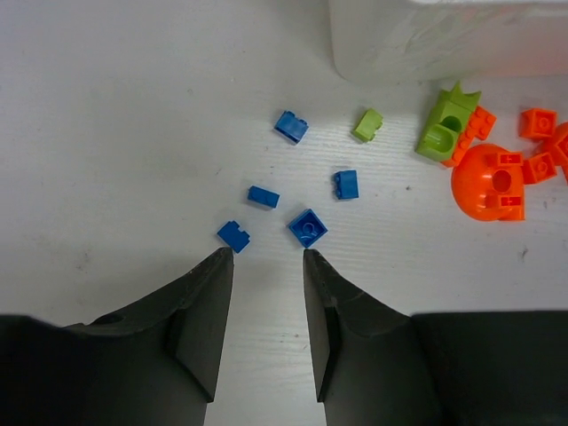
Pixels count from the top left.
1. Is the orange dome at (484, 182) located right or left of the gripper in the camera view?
right
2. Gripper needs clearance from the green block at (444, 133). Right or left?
left
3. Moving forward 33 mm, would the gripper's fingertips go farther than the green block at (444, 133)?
no
